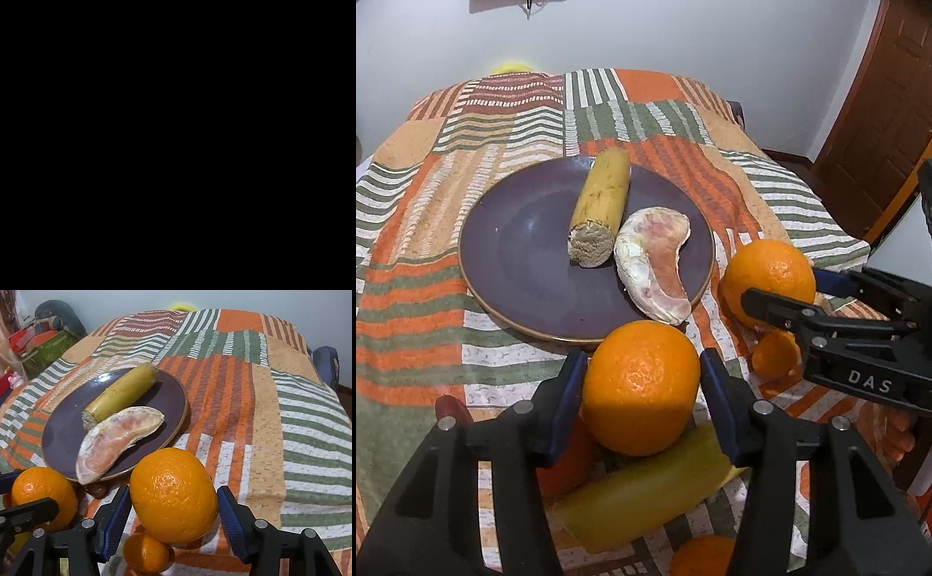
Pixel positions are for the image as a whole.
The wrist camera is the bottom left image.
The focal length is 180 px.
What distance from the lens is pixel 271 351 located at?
28.3 cm

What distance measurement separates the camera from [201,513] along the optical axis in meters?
0.089

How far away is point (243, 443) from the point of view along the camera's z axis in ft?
0.543

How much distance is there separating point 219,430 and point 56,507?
0.161 m

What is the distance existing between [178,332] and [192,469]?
40.8 cm

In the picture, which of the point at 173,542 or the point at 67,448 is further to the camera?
the point at 67,448

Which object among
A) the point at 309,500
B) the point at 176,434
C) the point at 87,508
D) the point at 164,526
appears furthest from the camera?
the point at 176,434

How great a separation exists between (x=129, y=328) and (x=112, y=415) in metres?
0.377

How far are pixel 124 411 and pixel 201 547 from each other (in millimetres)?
149

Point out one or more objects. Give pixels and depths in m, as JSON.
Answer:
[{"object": "small mandarin", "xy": [147, 552], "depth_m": 0.093}]

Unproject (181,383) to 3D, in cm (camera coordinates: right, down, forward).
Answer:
(0.6, -6.1, 21.3)

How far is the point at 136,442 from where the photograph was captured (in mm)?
166

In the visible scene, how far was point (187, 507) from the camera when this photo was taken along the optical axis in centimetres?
8.8

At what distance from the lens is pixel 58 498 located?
0.356 ft

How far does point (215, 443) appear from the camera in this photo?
17.0cm

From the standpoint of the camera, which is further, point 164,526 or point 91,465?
point 91,465

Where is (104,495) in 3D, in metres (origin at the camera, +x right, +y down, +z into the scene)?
(-0.066, 0.057, 0.146)

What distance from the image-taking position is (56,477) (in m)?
0.119
